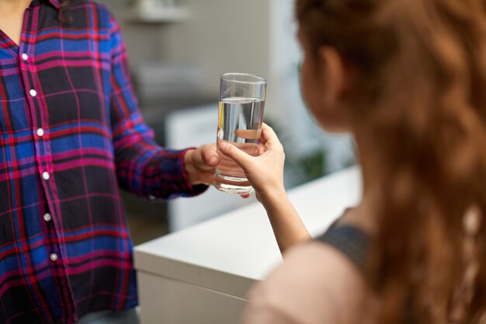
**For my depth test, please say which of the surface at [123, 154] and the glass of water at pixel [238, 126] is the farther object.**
the surface at [123, 154]

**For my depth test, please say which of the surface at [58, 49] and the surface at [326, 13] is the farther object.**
the surface at [58, 49]

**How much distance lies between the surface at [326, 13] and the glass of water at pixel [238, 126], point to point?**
0.29 metres

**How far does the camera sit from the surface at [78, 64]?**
1.31 metres

